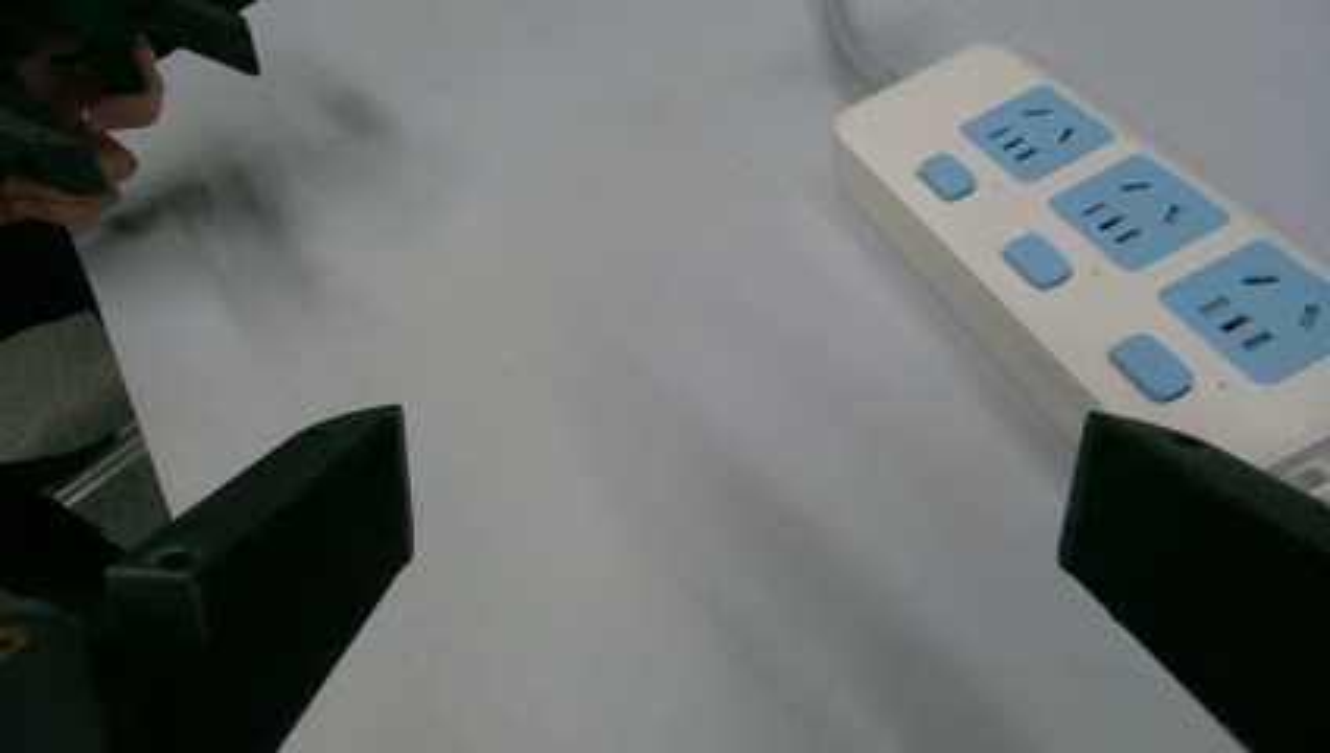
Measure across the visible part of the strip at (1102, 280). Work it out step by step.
Physical span ≈ 8.0 cm
Edge pixels: (1026, 391), (1181, 167)
Span in the image = √((1181 − 1026)² + (391 − 167)²) = 272 px
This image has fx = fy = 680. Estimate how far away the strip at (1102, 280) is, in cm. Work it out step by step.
Distance = focal length × physical span / span in the image = 680 × 8.0 / 272 = 20.0 cm
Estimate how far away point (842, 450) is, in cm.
21.0
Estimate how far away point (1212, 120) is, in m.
0.236
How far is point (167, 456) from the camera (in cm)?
28.4
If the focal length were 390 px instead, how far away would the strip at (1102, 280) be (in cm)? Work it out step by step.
Distance = focal length × physical span / span in the image = 390 × 8.0 / 272 = 11.5 cm
